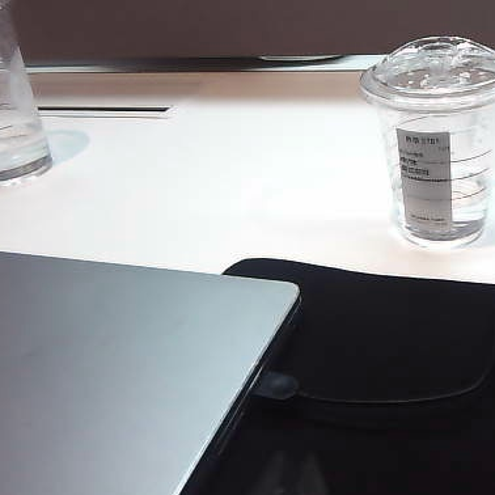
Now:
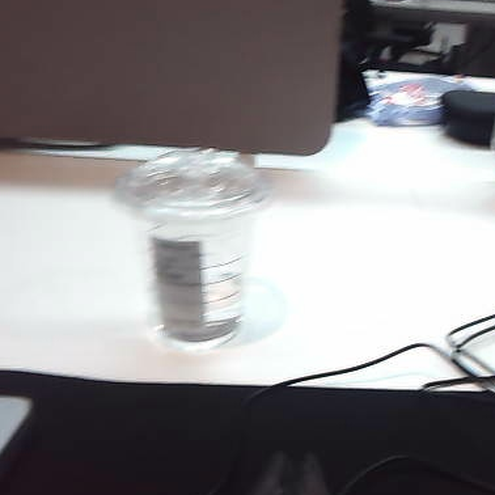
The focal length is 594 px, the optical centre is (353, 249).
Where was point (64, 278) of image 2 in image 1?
[312, 181]
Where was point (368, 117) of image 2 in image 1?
out of view
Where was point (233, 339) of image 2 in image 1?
[477, 240]
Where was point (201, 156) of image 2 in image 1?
[445, 43]
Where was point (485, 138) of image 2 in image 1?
out of view
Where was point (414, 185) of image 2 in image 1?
out of view
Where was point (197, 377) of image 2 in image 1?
[444, 275]
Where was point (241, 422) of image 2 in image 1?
out of view
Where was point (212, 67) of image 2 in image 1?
out of view
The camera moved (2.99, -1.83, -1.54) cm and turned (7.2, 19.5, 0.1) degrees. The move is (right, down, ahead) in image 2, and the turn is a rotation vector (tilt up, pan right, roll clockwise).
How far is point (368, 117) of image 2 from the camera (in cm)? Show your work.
In image 1: out of view, so can't triangulate
Estimated depth ≈ 99.4 cm
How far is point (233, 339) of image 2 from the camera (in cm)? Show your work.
In image 1: (477, 240)
Lens distortion: small
With the camera's turn undone = (477, 240) rotated by (-7.2, -19.5, -0.1) degrees = (273, 315)
Parallax in x = 273 − 233 = 40 px
Pixels from centre = 273 − 353 = -80 px
Depth = (focal length × move right − pixels from centre × move ahead) / parallax = (594 × 2.99 − (-80) × (-1.54)) / 40 = (1776.06 − 123.2) / 40 = 1652.86 / 40 = 41.3 cm
